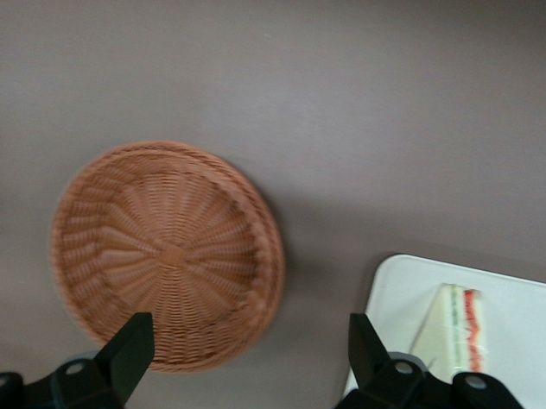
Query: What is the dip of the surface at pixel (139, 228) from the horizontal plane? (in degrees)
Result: 5°
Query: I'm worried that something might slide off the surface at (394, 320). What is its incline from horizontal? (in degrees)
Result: 0°
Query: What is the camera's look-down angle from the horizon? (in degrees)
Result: 80°
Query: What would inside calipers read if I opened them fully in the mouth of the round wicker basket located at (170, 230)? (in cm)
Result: 27 centimeters
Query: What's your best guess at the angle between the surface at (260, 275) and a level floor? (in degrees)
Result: 58°
